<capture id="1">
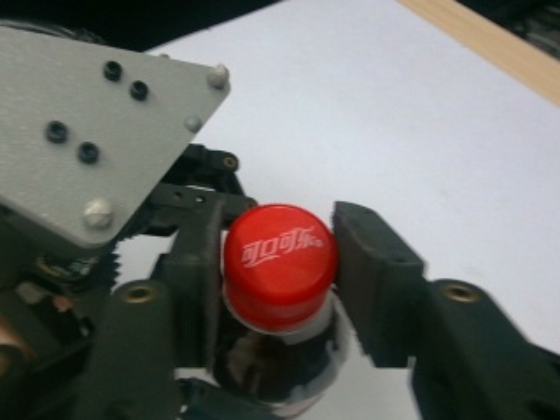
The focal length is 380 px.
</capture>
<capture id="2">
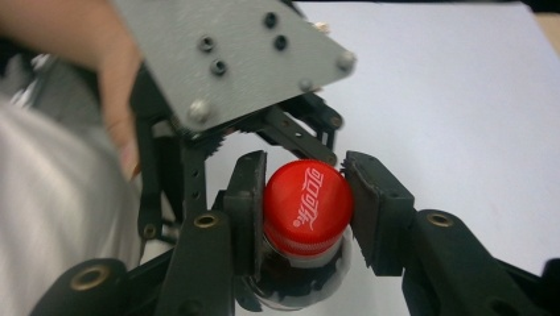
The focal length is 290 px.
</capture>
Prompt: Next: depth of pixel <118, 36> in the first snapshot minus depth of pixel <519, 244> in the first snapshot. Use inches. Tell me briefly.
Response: by 5.3 inches

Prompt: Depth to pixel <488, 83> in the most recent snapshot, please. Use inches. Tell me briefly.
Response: 14.7 inches.

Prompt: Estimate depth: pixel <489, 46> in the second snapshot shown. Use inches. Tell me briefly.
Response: About 15.9 inches from the camera.

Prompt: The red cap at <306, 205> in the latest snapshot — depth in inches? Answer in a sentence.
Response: It's roughly 3.5 inches from the lens.

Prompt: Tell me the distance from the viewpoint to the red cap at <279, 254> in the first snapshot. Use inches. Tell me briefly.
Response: Close to 3.7 inches.

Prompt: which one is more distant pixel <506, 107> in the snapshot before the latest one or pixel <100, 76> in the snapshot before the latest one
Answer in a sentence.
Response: Pixel <506, 107> in the snapshot before the latest one is farther.

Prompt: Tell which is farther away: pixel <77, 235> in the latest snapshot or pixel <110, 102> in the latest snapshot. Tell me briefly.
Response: Pixel <77, 235> in the latest snapshot, by depth.

